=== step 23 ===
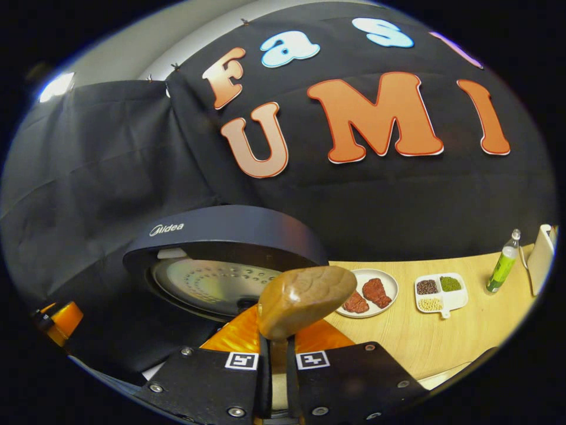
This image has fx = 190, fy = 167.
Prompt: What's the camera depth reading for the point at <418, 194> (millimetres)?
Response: 476

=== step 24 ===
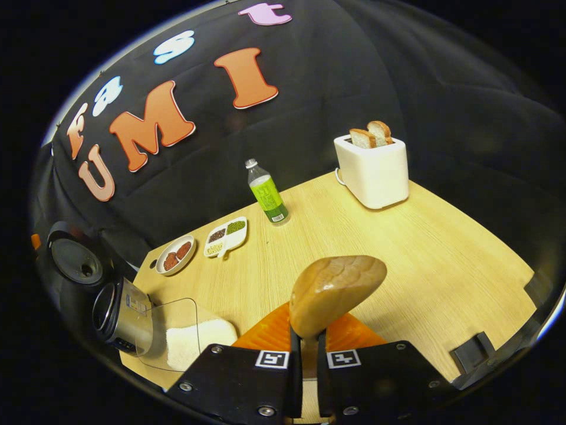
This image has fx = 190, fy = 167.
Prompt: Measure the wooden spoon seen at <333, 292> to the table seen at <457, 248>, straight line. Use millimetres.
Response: 320

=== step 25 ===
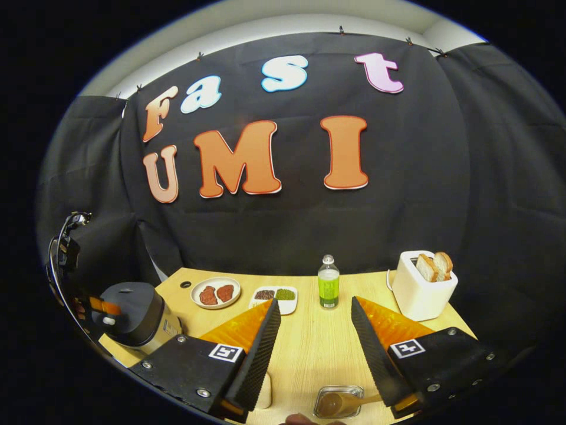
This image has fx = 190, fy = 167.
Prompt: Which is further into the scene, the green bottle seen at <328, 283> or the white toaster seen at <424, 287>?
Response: green bottle

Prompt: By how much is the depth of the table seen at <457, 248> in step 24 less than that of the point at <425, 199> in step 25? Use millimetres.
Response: 377

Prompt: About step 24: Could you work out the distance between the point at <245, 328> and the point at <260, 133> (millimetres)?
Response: 663

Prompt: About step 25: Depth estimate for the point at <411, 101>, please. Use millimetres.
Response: 500

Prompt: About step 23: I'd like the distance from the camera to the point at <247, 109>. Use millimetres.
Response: 585

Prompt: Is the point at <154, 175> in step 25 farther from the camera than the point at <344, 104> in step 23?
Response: yes

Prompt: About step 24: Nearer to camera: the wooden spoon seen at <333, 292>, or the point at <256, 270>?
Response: wooden spoon seen at <333, 292>

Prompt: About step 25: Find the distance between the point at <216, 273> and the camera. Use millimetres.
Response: 853

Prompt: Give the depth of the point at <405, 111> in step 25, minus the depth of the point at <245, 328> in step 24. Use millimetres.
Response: 245

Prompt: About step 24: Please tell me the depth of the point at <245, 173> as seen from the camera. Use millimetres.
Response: 714

